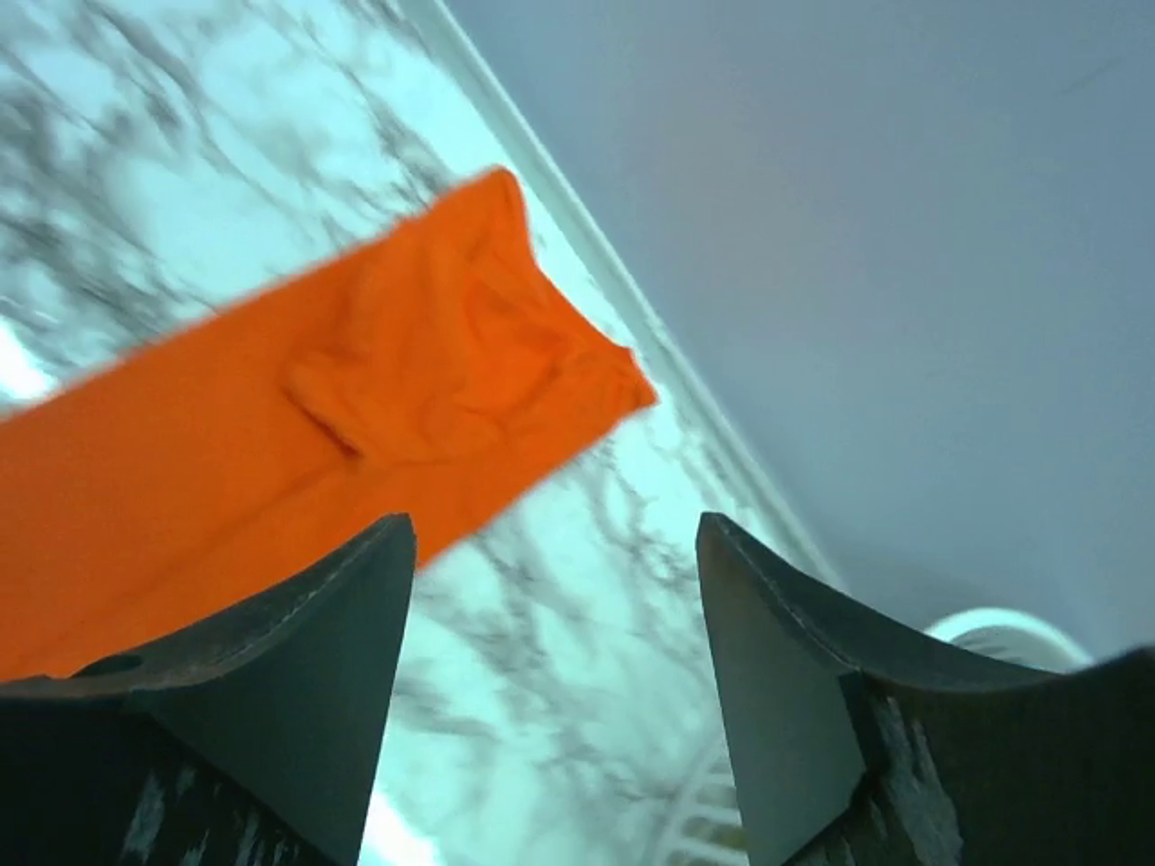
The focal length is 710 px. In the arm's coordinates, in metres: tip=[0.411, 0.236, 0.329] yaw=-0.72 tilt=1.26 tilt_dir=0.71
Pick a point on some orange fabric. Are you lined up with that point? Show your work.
Orange fabric: pixel (419, 377)
Spot straight below the gripper: (360, 639)
Error right in the image ≈ 0.021 m
Error up in the image ≈ 0.164 m
Image right, in the arm's axes = (cos(yaw), sin(yaw)) = (cos(-0.72), sin(-0.72)) = (0.752, -0.659)
Image up, in the arm's axes = (-sin(yaw), cos(yaw)) = (0.659, 0.752)
Move = error right × image right + error up × image up = 0.021 × (0.752, -0.659) + 0.164 × (0.659, 0.752) = (0.124, 0.109) m
Goal = tip + move = (0.411, 0.236) + (0.124, 0.109) = (0.535, 0.345) m
Length of the move = √(0.124² + 0.109²) = 0.165 m
Lined up (within 0.02 m)? 0.165 ≥ 0.02, so no
